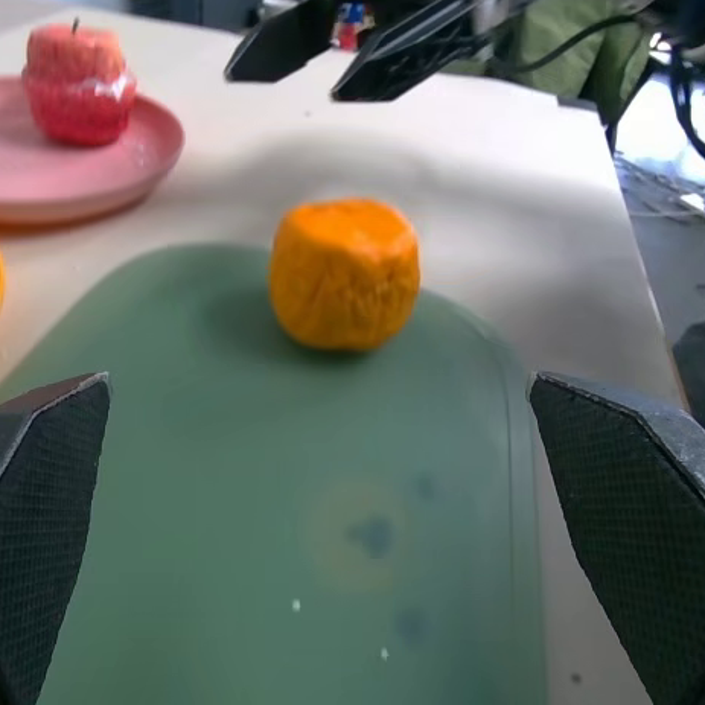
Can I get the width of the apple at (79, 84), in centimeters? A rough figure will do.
7 cm
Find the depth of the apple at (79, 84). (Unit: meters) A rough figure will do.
0.38 m
